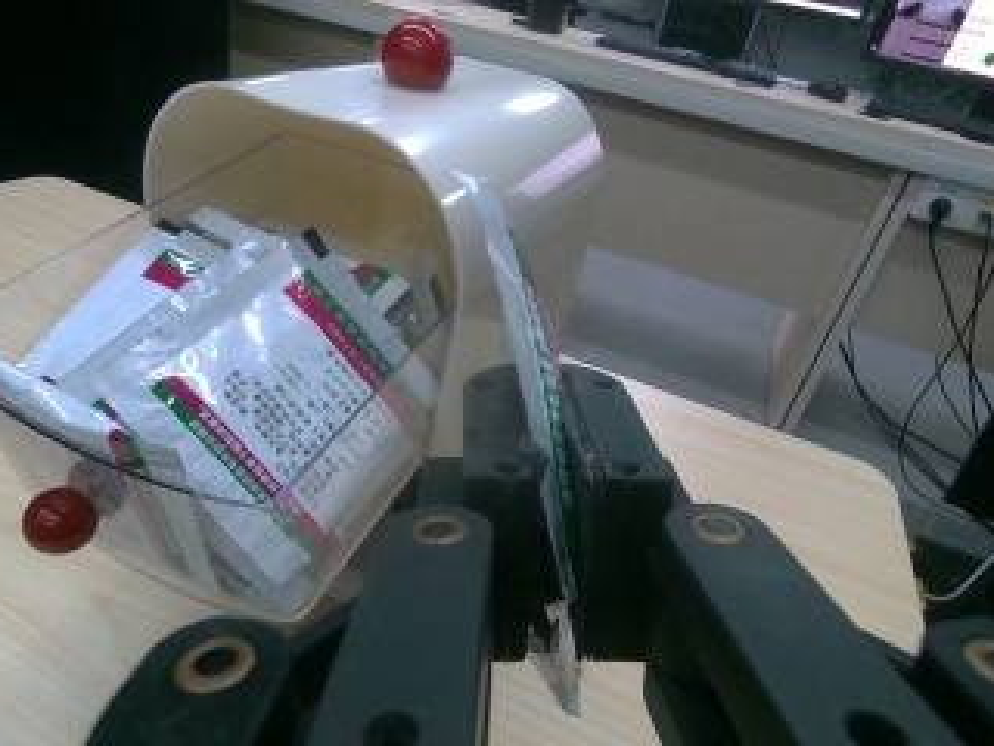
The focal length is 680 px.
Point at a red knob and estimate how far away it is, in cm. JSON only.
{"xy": [60, 520], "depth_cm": 16.8}
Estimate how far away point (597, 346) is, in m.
1.839
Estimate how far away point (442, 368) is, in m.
0.210
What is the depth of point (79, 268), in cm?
21.7
